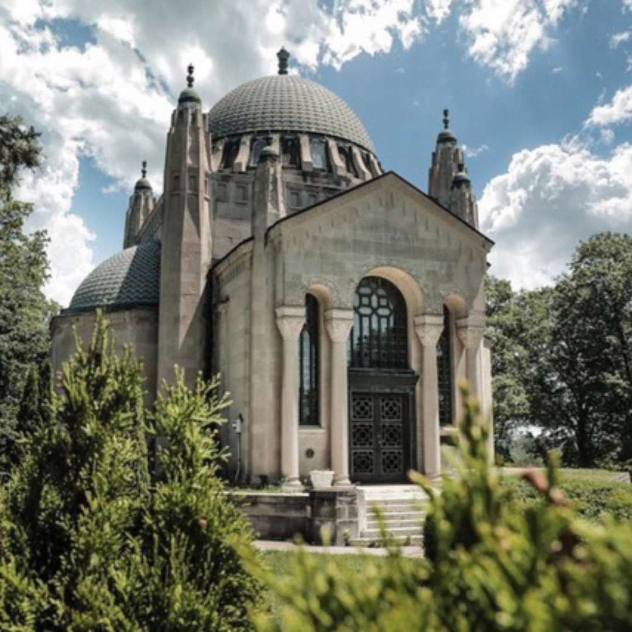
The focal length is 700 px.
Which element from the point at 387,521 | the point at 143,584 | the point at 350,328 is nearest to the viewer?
the point at 143,584

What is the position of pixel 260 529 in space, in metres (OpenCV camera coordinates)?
(-1.48, 5.72, 18.83)

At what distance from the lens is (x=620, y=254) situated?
42906mm

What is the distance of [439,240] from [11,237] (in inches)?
755

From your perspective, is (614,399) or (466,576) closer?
(466,576)

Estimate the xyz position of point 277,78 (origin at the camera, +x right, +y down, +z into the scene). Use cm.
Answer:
(-205, -1268, 3753)

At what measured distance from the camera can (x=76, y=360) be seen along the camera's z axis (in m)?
7.42

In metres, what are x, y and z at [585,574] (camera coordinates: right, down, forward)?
(0.90, 0.86, 2.34)

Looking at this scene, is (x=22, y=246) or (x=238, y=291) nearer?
(x=238, y=291)

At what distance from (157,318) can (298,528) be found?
511 inches

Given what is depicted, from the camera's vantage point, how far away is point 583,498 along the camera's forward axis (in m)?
17.3

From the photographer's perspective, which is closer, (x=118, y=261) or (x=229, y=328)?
(x=229, y=328)

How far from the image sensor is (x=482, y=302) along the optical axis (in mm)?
26141

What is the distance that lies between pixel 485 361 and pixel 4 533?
22897mm

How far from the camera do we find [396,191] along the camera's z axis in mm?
24906

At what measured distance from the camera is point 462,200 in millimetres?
29281

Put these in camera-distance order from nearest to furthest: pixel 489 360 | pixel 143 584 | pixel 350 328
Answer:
pixel 143 584
pixel 350 328
pixel 489 360

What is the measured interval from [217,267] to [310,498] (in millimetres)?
11751

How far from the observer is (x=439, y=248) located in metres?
25.3

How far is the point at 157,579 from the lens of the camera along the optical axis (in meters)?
6.12

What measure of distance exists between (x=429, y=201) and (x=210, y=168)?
9.72m

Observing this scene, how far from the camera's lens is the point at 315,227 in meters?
23.6

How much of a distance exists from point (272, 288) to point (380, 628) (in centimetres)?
2079
